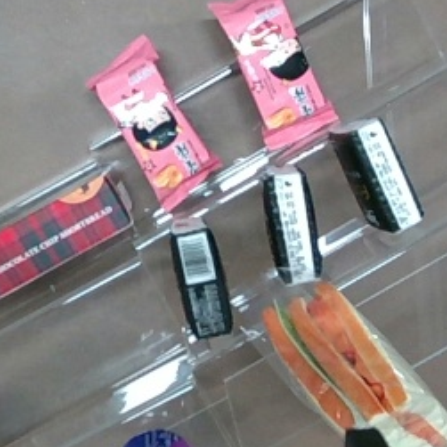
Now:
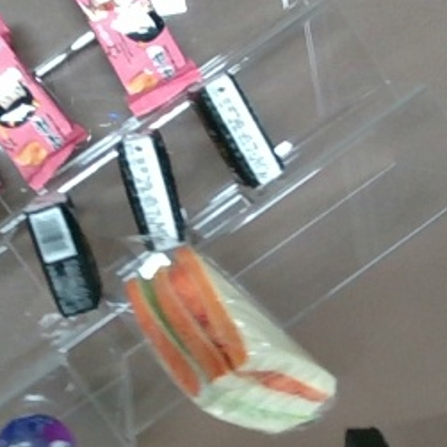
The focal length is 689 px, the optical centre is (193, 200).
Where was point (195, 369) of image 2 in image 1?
[347, 404]
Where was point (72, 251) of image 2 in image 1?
[212, 276]
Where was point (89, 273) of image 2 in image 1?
[224, 298]
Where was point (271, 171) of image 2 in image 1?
[412, 218]
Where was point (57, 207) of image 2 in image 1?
[204, 232]
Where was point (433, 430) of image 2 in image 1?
out of view
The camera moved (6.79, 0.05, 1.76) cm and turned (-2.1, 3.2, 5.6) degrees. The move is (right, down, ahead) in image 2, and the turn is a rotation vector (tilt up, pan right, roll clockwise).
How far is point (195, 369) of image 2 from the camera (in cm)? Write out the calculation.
Match in image 1: (347, 404)
Lens distortion: small
Corrected for the turn = (347, 404) rotated by (2.1, -3.2, -5.6) degrees = (323, 361)
Parallax in x = 323 - 195 = 128 px
Pixels from centre = 323 - 193 = 130 px
Depth = (focal length * move right - pixels from centre * move ahead) / parallax = (689 * 6.79 - 130 * 1.76) / 128 = (4678.31 - 228.8) / 128 = 4449.51 / 128 = 34.8 cm
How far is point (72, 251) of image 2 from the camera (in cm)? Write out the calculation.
Match in image 1: (212, 276)
Lens distortion: small
Corrected for the turn = (212, 276) rotated by (2.1, -3.2, -5.6) degrees = (180, 250)
Parallax in x = 180 - 72 = 108 px
Pixels from centre = 180 - 193 = -13 px
Depth = (focal length * move right - pixels from centre * move ahead) / parallax = (689 * 6.79 - (-13) * 1.76) / 108 = (4678.31 - (-22.88)) / 108 = 4701.19 / 108 = 43.5 cm
